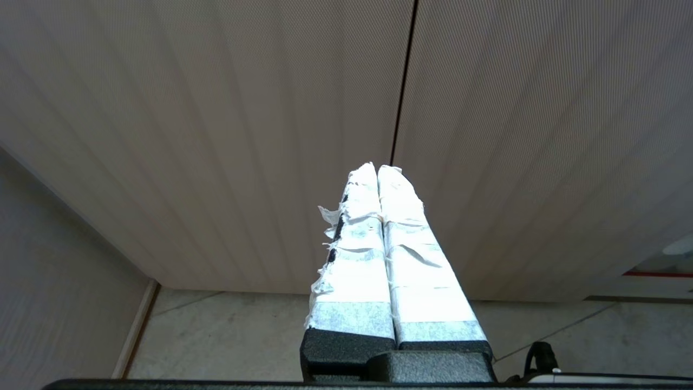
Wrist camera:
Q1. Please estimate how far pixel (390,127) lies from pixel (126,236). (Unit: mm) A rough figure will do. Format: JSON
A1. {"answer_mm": 457}

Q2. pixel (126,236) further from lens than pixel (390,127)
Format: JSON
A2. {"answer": true}

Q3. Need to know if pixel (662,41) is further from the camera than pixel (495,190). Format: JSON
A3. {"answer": false}

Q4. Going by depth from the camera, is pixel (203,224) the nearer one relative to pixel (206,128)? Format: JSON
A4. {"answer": false}

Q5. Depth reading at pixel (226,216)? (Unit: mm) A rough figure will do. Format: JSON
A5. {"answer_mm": 481}

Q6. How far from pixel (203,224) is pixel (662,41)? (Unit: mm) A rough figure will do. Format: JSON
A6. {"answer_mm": 522}

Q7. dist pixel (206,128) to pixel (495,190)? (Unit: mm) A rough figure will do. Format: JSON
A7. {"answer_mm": 326}

